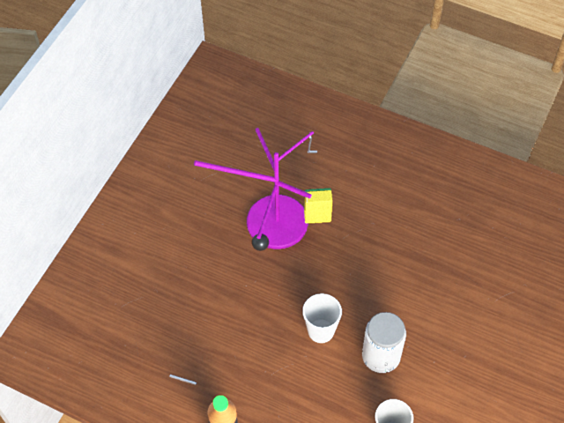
In this image, the depth of the jar at x=383, y=342 is roughly 2.19 metres.
The sponge at x=318, y=205 has a depth from the camera of 2.36 metres.
The distance between the lens and the point at x=422, y=295 is 2.41 metres.
The bottle at x=222, y=411 has a depth from the camera of 2.09 metres.
The camera depth at the cup at x=322, y=316 is 2.36 metres.
The range from the camera to the point at x=470, y=186 is 2.56 metres.
